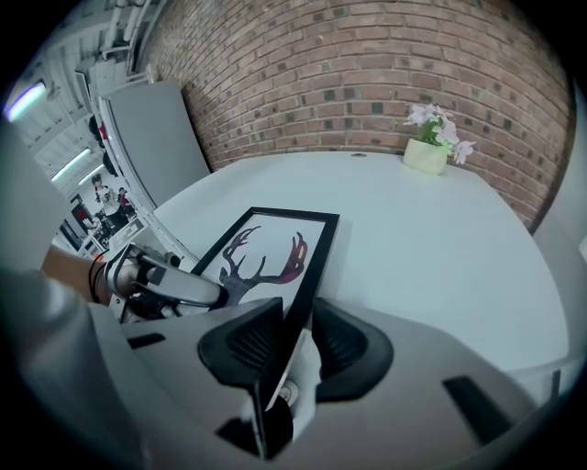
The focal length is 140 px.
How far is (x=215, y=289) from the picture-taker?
12.1 cm

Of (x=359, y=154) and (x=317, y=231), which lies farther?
(x=359, y=154)

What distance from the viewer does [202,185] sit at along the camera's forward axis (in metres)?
0.508

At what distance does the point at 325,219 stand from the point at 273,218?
73 millimetres

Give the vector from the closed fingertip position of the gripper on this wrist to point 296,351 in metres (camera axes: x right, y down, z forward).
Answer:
(0.006, 0.054, -0.006)

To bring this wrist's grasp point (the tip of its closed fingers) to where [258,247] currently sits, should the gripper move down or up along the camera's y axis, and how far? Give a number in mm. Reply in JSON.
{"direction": "up", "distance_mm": 33}

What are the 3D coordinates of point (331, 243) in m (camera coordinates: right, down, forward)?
(0.038, 0.014, 0.151)

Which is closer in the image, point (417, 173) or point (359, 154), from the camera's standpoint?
point (417, 173)

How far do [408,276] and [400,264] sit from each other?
0.052 ft

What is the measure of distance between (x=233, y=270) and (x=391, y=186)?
1.042 feet

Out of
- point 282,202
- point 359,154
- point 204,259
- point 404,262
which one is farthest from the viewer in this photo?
point 359,154

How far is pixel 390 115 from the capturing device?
1.140 feet

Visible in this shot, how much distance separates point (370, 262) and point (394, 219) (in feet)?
0.297

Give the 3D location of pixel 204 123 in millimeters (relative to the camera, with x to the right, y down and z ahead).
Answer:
(-669, -778, 731)

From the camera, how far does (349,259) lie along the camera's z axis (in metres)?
0.146

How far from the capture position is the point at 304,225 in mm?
173

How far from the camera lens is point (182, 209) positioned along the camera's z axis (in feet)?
1.147

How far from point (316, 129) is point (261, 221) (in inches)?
21.47

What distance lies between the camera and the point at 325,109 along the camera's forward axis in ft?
1.450

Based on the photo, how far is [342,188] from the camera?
269 mm

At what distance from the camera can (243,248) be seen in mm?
168

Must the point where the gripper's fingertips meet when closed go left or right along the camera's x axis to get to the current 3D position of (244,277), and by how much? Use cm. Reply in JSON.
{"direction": "left", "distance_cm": 5.2}

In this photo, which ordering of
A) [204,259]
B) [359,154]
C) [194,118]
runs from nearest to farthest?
1. [204,259]
2. [359,154]
3. [194,118]

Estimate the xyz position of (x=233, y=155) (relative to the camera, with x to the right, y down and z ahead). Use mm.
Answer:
(-442, -520, 829)

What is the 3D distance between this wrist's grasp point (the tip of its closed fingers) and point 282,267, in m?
0.040

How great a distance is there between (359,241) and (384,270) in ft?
0.152

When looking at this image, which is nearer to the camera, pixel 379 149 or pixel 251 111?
pixel 379 149
